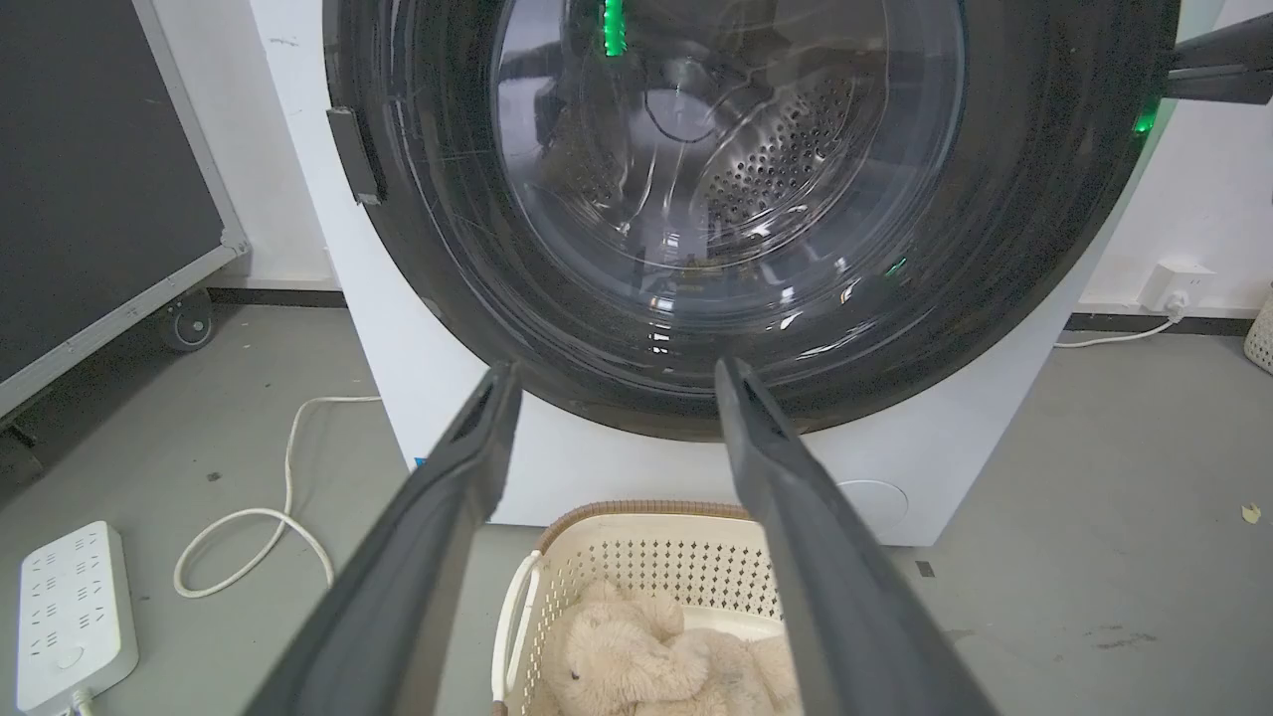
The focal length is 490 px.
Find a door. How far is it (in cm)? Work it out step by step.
Pixel: (1044, 249)
Edge pixels: (375, 220), (1092, 220)
Apparent span = 1092 - 375 = 717 px
Actual span ≈ 47.3 cm
Distance = focal length × actual span / apparent span = 490 × 47.3 / 717 = 32.3 cm
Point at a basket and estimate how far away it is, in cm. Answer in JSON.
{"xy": [646, 508], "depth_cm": 46.7}
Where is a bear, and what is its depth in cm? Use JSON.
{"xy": [637, 655], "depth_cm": 37.7}
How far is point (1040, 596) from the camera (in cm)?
54.5
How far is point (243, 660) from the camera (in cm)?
49.7
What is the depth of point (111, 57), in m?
0.73
